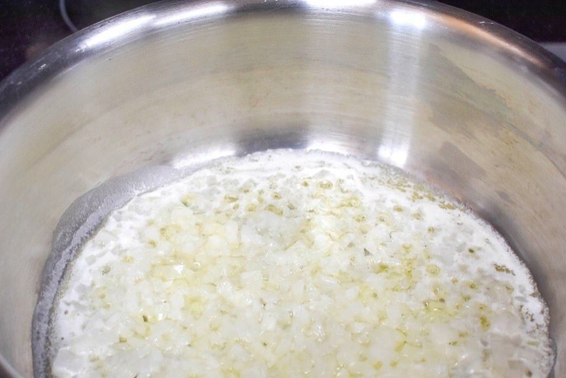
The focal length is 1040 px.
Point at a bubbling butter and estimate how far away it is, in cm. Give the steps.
Position in the image: (298, 320)
Endpoints: (54, 320), (546, 320)
Apparent size = 546 − 54 = 492 px
Real size ≈ 17.5 cm
Depth = focal length × real size ÷ apparent size = 1040 × 17.5 ÷ 492 = 37.0 cm
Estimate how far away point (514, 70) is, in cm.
37.0
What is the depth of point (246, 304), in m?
0.373
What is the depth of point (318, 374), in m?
0.351
